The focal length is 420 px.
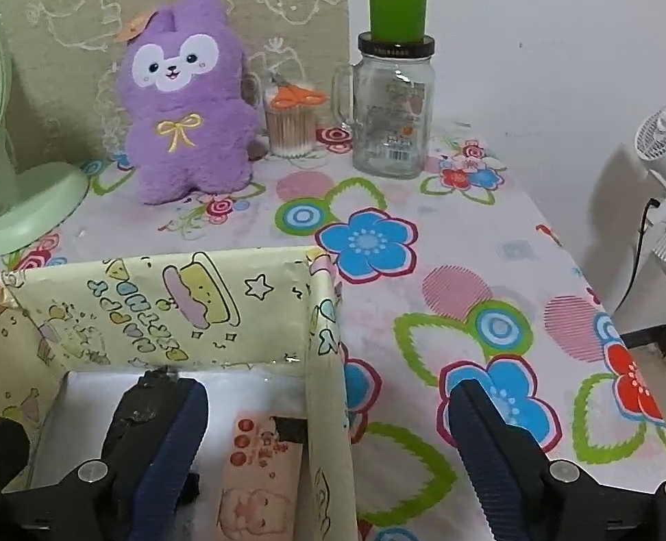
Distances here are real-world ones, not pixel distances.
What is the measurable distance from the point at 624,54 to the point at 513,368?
54.4cm

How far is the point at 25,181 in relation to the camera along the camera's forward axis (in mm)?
420

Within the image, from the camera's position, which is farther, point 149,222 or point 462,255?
point 149,222

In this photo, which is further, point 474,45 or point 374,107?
point 474,45

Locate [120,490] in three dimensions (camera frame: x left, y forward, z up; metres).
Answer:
(0.042, 0.067, -0.043)

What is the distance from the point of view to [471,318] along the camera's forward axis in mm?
286

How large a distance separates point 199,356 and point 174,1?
1.311 ft

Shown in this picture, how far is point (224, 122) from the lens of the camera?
377mm

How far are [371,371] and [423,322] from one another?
0.178 feet

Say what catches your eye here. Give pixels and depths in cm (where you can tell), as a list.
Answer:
- pink tissue pack (262, 494): 18.4 cm
- box (166, 264): 19.3 cm
- black wrapped roll (139, 405)
- purple plush bunny (187, 110): 36.1 cm

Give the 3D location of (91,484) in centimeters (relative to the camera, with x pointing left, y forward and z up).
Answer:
(4.8, 6.6, -4.3)

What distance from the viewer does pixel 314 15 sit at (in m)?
0.419

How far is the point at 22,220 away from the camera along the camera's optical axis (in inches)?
14.47

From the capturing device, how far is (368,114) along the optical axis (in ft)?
1.250

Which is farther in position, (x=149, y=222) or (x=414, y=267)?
(x=149, y=222)

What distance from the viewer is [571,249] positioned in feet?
2.365

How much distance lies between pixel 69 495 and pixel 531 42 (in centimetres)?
61.0

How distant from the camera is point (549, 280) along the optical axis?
31.1cm
